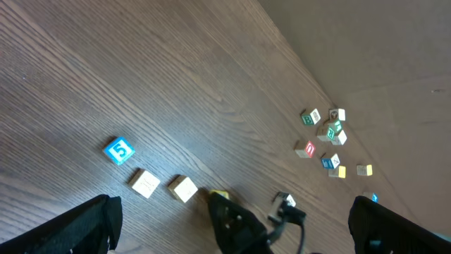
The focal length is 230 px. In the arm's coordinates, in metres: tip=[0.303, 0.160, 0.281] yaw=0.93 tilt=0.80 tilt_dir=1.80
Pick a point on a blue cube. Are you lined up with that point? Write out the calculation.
Blue cube: pixel (118, 150)
Spot straight below the gripper: (116, 169)
Gap right in the picture ~ -0.003 m
Gap up in the picture ~ 0.026 m
Picture right, in the arm's axes = (cos(yaw), sin(yaw)) = (cos(0.93), sin(0.93)) = (0.598, 0.802)
Picture up, in the arm's axes = (-sin(yaw), cos(yaw)) = (-0.802, 0.598)
Move = gap right * picture right + gap up * picture up = -0.003 * (0.598, 0.802) + 0.026 * (-0.802, 0.598) = (-0.023, 0.013) m
New position = tip + move = (0.303, 0.160) + (-0.023, 0.013) = (0.280, 0.173) m
Distance to move = sqrt((-0.023)**2 + 0.013**2) = 0.026 m
Lined up (within 0.02 m)? 0.026 >= 0.02, so no
